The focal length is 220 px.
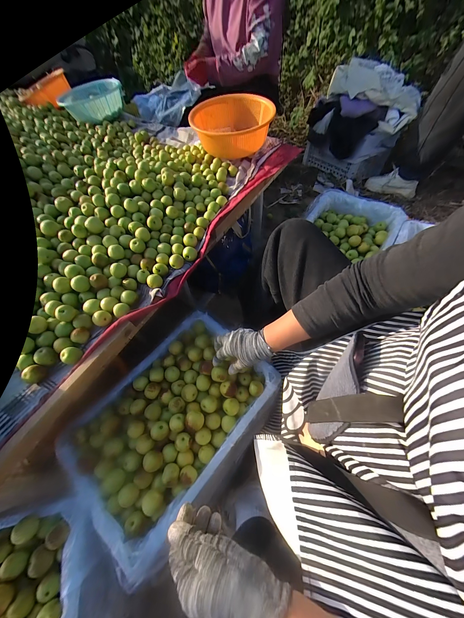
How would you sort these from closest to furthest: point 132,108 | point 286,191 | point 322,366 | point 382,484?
point 382,484, point 322,366, point 286,191, point 132,108

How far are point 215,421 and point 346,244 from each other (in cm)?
69.7

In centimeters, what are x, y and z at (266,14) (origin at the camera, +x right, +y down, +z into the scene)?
(14.5, -123.8, 91.4)

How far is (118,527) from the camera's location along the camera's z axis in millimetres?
373

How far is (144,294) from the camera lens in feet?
1.59

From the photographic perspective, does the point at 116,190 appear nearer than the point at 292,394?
No

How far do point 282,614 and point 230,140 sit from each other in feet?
2.91

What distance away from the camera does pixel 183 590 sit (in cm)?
21.4

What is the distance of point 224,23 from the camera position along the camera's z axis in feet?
4.25

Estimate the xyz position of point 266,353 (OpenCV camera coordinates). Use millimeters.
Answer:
(65, 82, 405)

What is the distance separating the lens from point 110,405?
481 millimetres

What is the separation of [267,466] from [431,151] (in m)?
1.45

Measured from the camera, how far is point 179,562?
23.1cm

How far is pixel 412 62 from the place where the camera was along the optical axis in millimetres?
1271

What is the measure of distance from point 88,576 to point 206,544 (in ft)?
1.04

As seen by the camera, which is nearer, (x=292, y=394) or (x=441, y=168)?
(x=292, y=394)

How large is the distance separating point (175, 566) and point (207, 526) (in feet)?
0.17

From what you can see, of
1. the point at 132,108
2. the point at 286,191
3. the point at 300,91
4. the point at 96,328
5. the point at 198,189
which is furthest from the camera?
the point at 300,91

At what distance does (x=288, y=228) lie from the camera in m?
0.46

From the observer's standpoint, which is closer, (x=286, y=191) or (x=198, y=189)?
(x=198, y=189)

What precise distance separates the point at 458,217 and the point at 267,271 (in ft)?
1.00

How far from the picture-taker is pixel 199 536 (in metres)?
0.23

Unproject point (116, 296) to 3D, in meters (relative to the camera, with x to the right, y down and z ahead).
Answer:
(-0.246, -0.027, 0.464)
